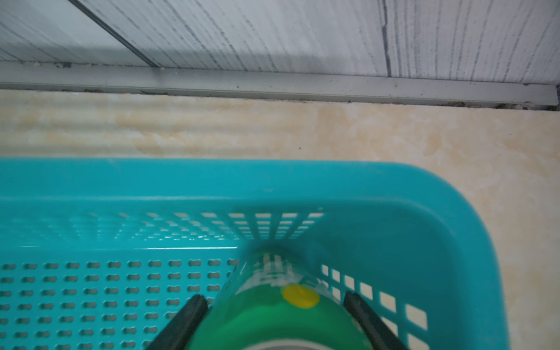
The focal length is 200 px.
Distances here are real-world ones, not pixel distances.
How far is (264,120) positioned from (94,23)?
13.3 centimetres

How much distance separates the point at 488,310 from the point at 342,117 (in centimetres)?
14.9

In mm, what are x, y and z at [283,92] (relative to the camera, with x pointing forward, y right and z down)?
(178, 7, -79)

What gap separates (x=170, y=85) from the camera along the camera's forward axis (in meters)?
0.17

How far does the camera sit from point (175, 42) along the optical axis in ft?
0.49

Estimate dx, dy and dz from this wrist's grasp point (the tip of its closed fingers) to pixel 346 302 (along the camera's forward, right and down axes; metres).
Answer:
(-0.002, 0.033, 0.001)

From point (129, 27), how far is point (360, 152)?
0.651 ft

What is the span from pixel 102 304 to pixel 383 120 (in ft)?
0.89

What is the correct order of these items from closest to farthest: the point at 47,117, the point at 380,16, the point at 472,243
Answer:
the point at 472,243, the point at 380,16, the point at 47,117

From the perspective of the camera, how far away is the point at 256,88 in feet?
0.58

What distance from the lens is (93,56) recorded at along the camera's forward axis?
0.16 meters

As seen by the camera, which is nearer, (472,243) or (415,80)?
(472,243)

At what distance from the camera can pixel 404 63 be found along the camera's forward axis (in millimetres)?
167

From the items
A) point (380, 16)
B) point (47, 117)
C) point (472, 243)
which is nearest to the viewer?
point (472, 243)

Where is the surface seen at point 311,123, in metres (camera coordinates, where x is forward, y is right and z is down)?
(0.175, 0.032, -0.052)

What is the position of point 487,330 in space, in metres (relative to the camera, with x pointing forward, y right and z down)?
(0.060, 0.065, 0.041)

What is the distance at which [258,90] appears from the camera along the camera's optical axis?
0.583ft

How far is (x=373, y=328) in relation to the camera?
69 mm

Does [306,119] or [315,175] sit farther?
[306,119]

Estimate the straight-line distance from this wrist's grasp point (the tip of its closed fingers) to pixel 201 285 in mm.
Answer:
87

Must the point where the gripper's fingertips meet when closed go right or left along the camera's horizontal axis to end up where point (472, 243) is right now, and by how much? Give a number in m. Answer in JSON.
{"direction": "right", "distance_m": 0.063}

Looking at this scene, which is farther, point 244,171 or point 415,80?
point 415,80

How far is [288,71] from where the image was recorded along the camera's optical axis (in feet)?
0.58

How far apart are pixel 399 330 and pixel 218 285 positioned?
123mm

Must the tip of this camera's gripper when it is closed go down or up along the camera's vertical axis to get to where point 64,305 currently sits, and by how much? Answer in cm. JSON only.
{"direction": "down", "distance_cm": 3.4}

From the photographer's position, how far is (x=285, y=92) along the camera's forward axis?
0.18m

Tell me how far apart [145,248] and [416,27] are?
25.0 centimetres
